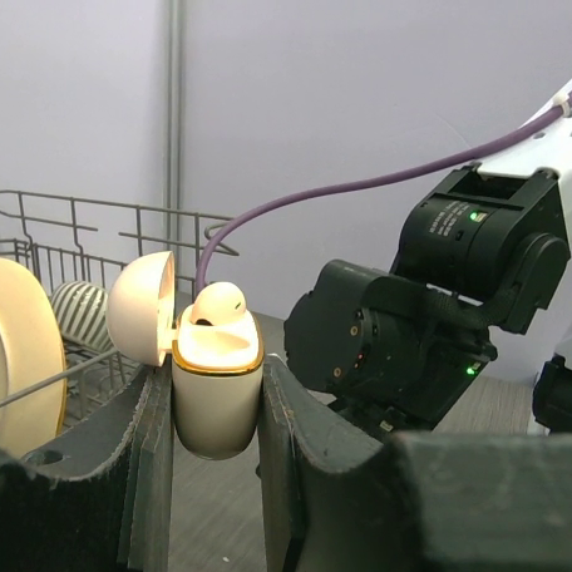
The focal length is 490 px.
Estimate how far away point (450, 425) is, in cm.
60.6
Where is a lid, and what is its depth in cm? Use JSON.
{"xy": [142, 295], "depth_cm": 11.1}
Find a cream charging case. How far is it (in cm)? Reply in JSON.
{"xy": [217, 360], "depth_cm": 11.4}
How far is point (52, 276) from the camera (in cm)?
84.5
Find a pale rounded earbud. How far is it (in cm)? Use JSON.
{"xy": [220, 306], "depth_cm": 12.7}
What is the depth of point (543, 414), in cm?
45.3
